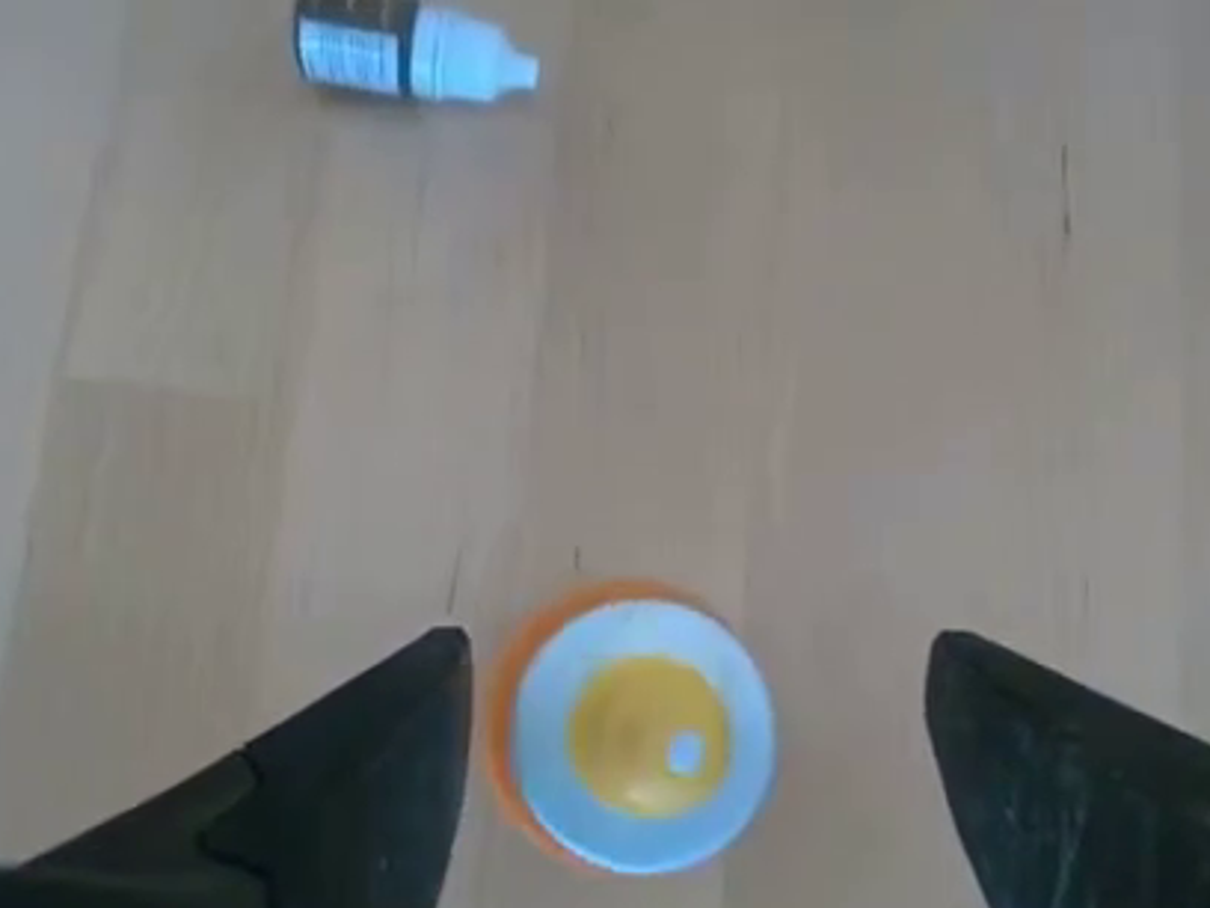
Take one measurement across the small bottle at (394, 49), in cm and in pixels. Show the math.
True size ~ 4.7 cm
Edges: (293, 44), (536, 56)
Apparent size = sqrt((536 - 293)**2 + (56 - 44)**2) = 243 px
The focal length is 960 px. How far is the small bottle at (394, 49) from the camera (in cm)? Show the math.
Depth = focal length * true size / apparent size = 960 * 4.7 / 243 = 18.6 cm
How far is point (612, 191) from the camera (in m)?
0.202
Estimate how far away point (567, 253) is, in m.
0.199
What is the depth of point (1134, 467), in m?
0.201
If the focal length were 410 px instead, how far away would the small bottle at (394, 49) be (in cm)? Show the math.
Depth = focal length * true size / apparent size = 410 * 4.7 / 243 = 7.9 cm
